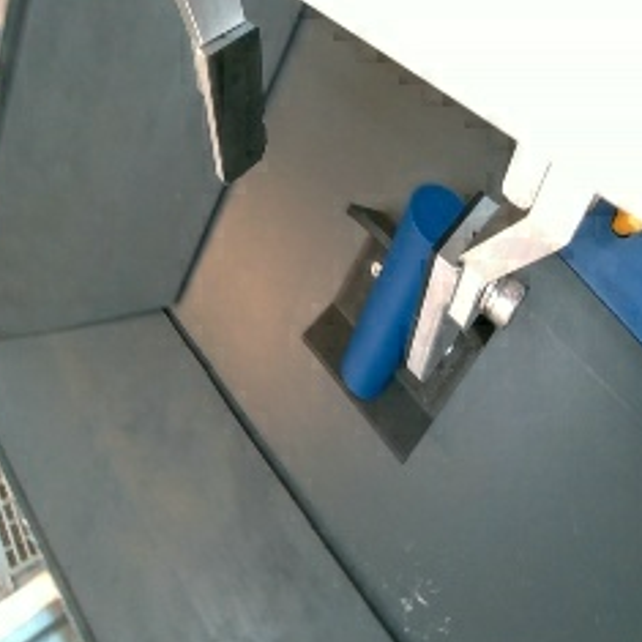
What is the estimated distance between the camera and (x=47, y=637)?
40.9 centimetres

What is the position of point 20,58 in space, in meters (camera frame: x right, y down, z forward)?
(-0.269, -0.176, 0.368)

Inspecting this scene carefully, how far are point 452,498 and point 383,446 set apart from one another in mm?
67

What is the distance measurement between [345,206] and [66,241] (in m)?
0.30

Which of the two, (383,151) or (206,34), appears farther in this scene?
(383,151)

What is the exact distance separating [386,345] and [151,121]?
0.930 ft

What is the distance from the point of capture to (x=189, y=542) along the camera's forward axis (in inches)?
16.23

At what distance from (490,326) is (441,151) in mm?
114

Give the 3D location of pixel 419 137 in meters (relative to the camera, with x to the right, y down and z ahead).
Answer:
(0.082, -0.115, 0.359)

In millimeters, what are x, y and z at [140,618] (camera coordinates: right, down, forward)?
(-168, 208, 385)

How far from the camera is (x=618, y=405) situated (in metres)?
0.31

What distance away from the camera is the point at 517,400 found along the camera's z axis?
0.34 meters

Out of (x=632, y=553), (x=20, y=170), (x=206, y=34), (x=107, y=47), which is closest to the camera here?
(x=206, y=34)

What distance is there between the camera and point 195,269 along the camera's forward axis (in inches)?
18.94

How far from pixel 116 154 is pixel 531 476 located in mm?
436

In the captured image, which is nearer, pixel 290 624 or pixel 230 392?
pixel 290 624

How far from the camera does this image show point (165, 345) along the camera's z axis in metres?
0.49

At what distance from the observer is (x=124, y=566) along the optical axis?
1.312ft

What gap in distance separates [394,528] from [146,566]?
240 millimetres

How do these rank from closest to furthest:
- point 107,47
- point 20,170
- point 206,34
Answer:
point 206,34 → point 107,47 → point 20,170

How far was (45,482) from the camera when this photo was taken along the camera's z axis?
42.1cm

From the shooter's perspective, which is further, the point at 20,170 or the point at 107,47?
the point at 20,170

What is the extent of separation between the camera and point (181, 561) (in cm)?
40.6
